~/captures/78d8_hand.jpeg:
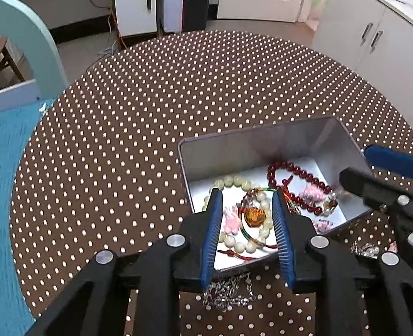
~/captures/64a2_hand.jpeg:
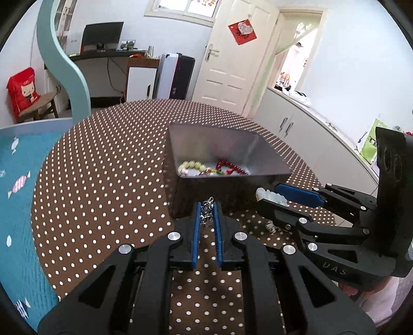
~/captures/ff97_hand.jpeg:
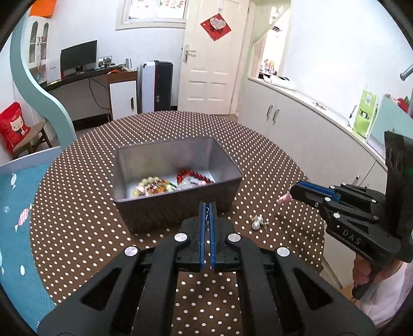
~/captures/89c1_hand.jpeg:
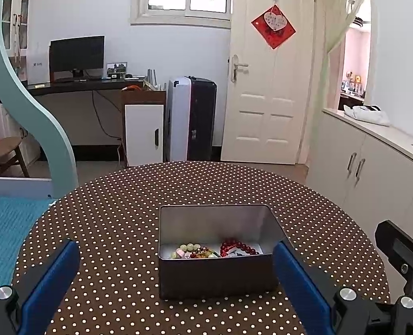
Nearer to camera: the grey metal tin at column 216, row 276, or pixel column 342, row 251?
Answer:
the grey metal tin at column 216, row 276
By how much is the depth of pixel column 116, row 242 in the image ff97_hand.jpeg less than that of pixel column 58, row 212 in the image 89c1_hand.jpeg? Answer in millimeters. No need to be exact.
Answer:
202 mm
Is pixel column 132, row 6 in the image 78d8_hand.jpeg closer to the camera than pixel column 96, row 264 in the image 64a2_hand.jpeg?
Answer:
no
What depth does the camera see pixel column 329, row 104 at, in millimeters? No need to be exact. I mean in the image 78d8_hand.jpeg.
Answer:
296 mm
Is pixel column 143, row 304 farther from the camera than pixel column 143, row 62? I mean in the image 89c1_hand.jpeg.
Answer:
no
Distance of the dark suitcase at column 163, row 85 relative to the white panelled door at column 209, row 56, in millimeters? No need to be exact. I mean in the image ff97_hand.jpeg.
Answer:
818 mm
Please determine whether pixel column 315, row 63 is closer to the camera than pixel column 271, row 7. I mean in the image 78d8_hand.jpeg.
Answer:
yes
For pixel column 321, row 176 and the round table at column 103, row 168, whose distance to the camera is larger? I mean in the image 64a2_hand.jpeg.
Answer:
pixel column 321, row 176
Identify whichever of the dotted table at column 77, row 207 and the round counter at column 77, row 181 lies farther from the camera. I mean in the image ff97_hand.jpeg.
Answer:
the round counter
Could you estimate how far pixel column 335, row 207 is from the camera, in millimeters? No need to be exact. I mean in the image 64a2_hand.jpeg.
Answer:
122 mm
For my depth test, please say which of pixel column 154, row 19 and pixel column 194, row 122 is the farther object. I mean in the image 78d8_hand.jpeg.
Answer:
pixel column 154, row 19
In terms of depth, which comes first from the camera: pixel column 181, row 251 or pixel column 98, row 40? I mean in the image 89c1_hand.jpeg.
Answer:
pixel column 181, row 251
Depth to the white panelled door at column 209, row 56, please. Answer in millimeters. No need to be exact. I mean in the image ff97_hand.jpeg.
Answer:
1755 mm
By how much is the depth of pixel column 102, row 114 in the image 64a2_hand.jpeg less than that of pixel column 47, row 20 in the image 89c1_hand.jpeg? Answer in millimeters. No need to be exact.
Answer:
1313 mm
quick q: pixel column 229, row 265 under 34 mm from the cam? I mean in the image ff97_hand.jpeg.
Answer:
no
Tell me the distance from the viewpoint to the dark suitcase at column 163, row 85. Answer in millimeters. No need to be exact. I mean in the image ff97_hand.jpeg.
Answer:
1496 mm
